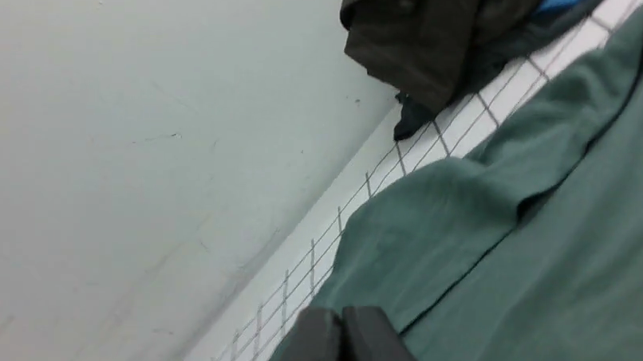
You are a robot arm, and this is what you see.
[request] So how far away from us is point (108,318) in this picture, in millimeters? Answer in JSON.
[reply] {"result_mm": 951}
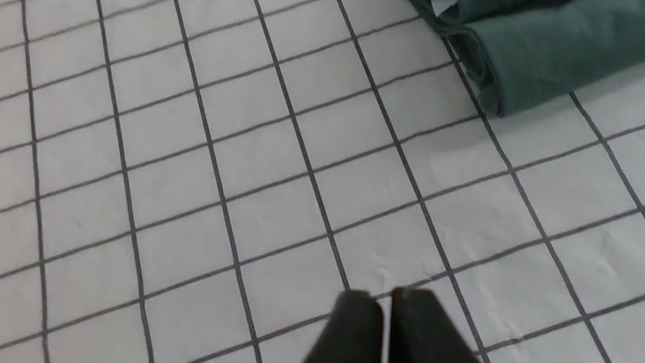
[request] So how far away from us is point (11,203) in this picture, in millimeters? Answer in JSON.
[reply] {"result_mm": 435}
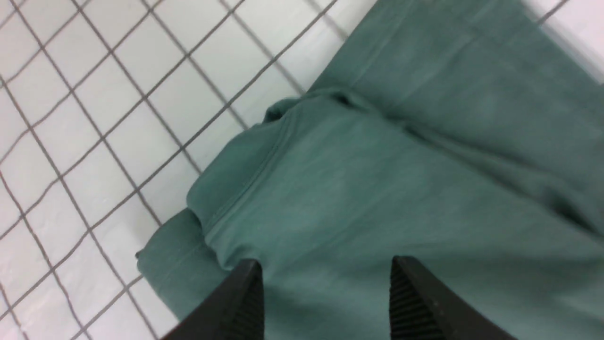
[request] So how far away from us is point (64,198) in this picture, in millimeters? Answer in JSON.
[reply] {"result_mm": 308}
